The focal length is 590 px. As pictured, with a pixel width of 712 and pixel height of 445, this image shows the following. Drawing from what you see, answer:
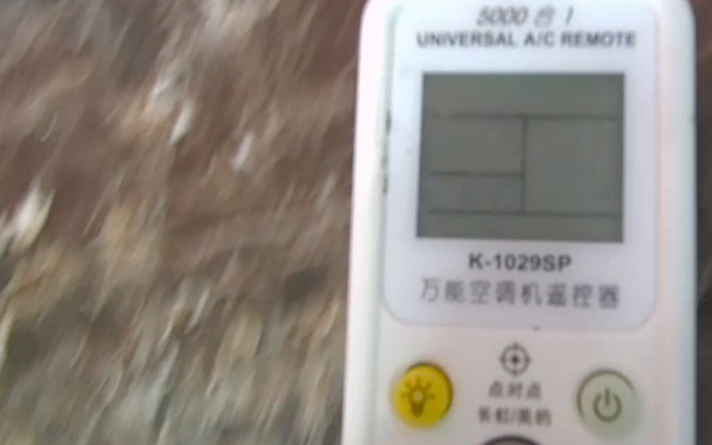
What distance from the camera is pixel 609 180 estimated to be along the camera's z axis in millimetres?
74

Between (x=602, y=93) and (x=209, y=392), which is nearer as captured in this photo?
(x=602, y=93)

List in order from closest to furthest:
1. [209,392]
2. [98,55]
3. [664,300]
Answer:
[664,300]
[209,392]
[98,55]

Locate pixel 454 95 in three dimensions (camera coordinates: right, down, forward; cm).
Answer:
(1.5, -1.7, 8.3)

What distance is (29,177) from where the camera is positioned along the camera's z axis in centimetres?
18.7

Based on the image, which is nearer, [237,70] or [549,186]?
[549,186]

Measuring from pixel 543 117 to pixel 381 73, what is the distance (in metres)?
0.024

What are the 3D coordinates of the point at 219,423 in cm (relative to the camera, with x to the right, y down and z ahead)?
(-2.8, 4.2, 14.3)

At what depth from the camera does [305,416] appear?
0.130 m

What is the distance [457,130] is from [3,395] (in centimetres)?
15.4

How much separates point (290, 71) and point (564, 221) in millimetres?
84

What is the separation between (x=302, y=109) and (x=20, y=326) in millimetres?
99

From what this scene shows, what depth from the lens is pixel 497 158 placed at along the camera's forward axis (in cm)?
8.0

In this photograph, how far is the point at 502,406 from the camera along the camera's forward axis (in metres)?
0.076

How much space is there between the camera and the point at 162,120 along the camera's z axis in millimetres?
162

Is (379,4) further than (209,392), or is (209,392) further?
(209,392)

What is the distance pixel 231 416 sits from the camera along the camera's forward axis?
14.1 cm

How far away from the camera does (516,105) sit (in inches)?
3.14

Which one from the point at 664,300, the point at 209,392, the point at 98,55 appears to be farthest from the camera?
the point at 98,55

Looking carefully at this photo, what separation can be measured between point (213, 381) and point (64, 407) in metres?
0.048

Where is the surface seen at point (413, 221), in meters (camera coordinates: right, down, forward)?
(0.009, 0.000, 0.083)

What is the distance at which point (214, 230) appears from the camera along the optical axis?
14.9cm

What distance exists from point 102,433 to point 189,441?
2.8 centimetres
